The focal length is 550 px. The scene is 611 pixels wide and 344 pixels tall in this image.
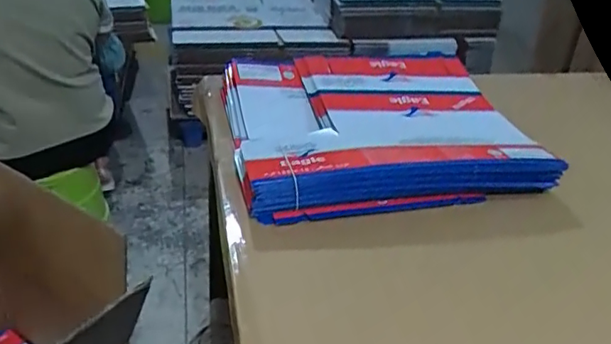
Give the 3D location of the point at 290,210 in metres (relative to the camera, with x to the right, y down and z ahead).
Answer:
(-0.015, 0.039, 0.555)

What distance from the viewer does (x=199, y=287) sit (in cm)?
148.4

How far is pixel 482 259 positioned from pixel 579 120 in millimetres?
274

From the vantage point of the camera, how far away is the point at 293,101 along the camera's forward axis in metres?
0.708

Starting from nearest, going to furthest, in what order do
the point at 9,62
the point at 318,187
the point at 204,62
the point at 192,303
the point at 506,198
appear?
the point at 318,187 → the point at 506,198 → the point at 9,62 → the point at 192,303 → the point at 204,62

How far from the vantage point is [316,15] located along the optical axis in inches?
83.37

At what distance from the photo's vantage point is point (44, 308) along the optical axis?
0.974 m

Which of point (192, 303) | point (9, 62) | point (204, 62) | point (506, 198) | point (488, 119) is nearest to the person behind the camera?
point (506, 198)

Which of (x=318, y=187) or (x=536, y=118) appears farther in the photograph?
(x=536, y=118)

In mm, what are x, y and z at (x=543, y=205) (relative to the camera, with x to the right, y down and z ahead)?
(273, 38, 626)

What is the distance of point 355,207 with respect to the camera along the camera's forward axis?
57.3 centimetres

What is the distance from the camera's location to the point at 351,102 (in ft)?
2.323

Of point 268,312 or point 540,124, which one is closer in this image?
point 268,312

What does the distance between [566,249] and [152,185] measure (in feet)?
4.828

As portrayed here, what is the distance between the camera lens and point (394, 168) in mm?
557

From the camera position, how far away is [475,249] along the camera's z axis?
581 millimetres

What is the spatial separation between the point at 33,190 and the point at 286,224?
17.81 inches

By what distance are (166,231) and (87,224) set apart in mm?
832

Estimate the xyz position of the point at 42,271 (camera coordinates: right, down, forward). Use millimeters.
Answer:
(-449, 170, 932)

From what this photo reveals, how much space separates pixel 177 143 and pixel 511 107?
1420mm

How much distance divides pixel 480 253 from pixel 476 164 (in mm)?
95

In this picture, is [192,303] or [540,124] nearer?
[540,124]

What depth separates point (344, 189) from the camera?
559 millimetres
